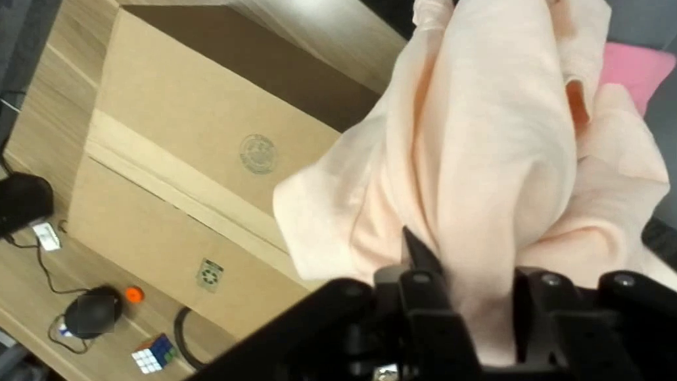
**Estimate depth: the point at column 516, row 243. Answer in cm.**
about 15.3 cm

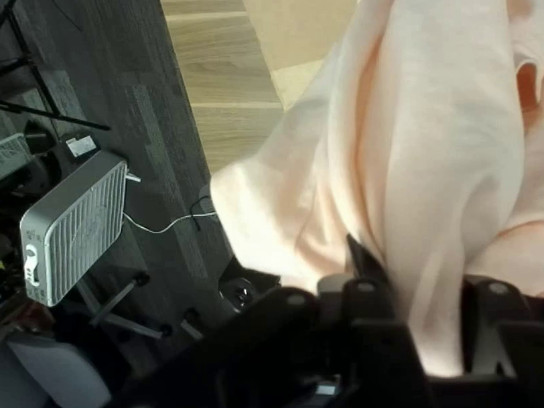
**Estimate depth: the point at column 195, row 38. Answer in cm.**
about 89.2 cm

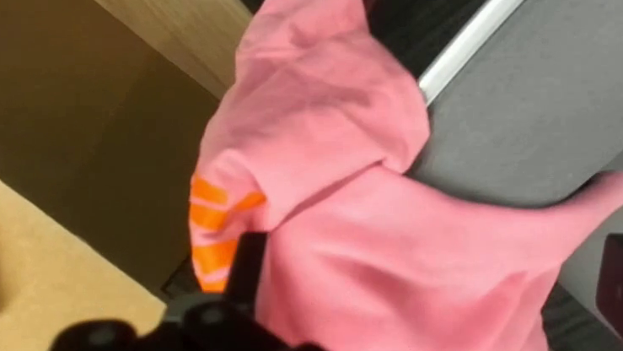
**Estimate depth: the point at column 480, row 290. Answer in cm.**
about 23.3 cm

